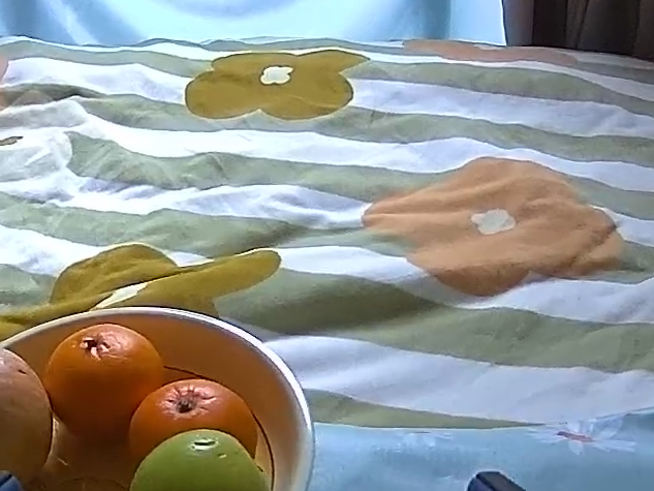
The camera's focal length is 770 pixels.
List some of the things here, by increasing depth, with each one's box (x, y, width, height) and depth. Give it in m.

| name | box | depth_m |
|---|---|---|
| orange fruit | [127, 377, 131, 84] | 0.340 |
| orange fruit | [42, 324, 124, 115] | 0.364 |

